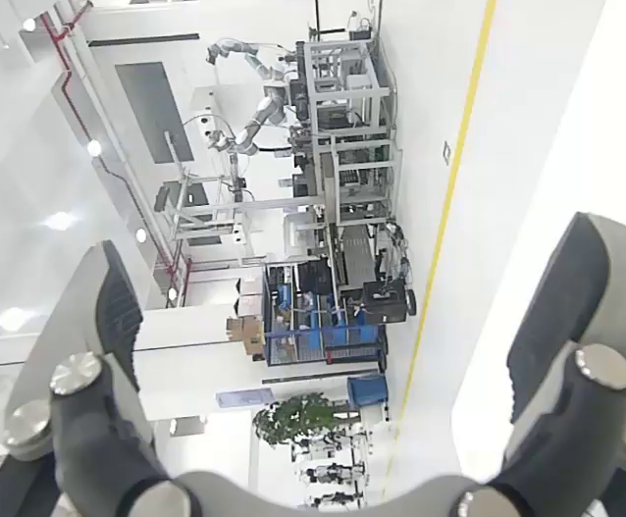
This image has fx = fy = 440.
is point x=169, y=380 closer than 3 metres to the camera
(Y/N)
N
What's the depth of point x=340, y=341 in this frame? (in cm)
around 582.0 centimetres
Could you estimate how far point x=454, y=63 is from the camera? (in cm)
around 239.7 centimetres
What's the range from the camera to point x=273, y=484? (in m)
around 7.174 metres
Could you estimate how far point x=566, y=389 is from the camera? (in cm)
around 7.4 centimetres
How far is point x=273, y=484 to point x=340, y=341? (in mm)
around 2905 millimetres
